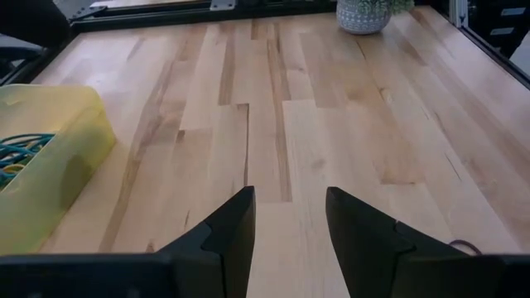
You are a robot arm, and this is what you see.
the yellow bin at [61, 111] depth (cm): 31.4
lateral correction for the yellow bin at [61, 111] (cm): 25.5 to the left
